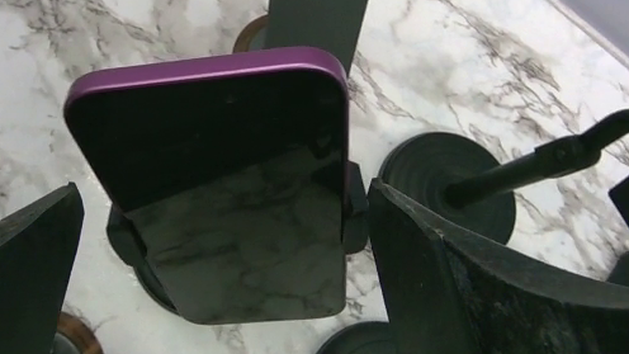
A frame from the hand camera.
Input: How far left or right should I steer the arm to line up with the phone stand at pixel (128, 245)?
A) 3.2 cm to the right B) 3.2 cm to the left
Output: B
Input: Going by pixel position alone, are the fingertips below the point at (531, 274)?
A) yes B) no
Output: B
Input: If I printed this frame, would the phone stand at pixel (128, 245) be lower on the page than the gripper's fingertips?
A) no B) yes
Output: B
